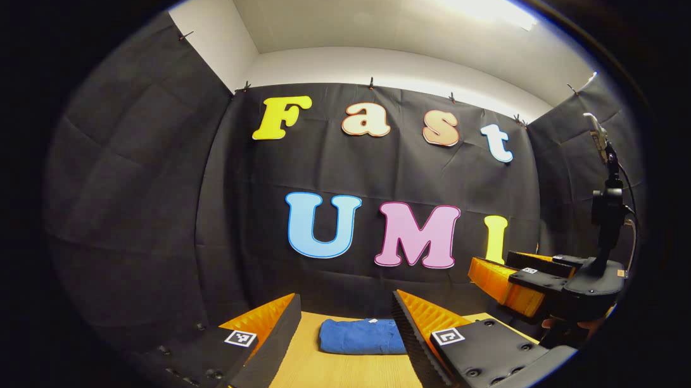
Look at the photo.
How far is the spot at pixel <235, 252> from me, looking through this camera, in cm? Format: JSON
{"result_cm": 80.8}
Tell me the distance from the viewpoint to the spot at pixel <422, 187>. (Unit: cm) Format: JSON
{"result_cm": 73.8}
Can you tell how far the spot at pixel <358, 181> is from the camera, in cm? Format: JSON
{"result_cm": 81.3}
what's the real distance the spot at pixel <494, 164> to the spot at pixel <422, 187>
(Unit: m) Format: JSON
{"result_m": 0.378}
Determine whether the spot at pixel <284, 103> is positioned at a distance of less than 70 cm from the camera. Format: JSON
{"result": false}
